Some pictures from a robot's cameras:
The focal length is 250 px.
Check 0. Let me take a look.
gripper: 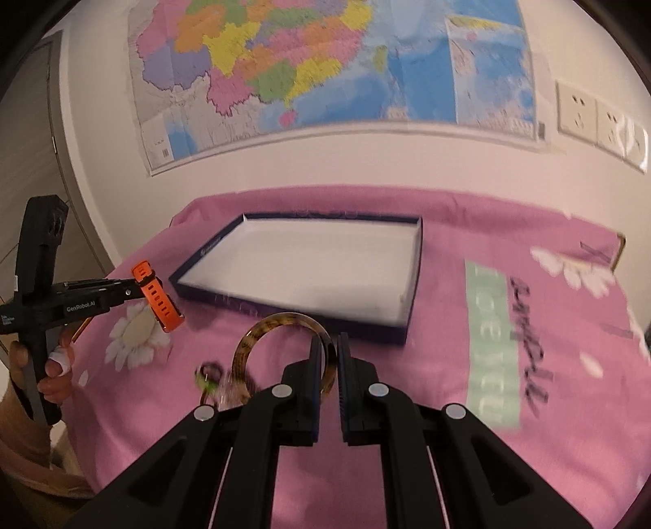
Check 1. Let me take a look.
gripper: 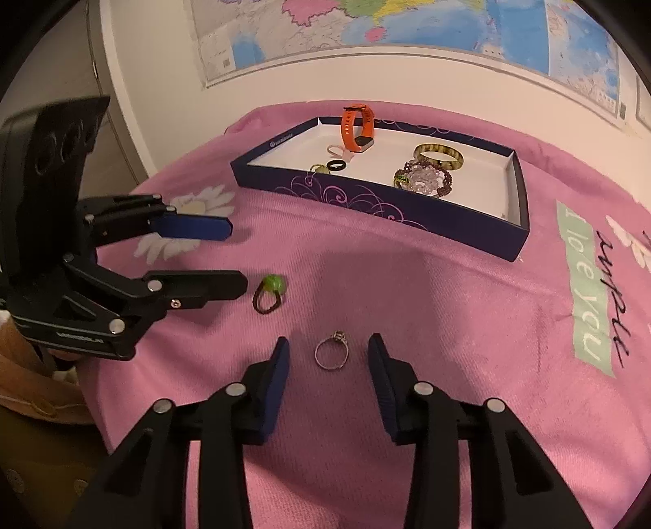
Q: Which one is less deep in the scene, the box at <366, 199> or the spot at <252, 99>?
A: the box at <366, 199>
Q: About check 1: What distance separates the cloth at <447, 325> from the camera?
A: approx. 12.8 centimeters
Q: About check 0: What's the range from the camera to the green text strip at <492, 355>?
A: approx. 17.3 centimeters
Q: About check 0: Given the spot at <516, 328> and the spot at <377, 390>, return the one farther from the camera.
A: the spot at <516, 328>
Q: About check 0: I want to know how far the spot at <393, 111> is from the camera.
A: approx. 30.3 centimeters
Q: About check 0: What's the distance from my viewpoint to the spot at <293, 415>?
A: approx. 7.2 centimeters
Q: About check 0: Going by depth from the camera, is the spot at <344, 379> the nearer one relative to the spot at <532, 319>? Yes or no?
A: yes
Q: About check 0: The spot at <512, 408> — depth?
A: approx. 13.2 centimeters
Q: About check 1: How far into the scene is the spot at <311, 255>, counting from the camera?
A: approx. 17.7 centimeters
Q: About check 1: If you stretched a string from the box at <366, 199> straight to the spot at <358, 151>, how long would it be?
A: approx. 13.3 centimeters
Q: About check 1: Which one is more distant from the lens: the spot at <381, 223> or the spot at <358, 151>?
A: the spot at <358, 151>
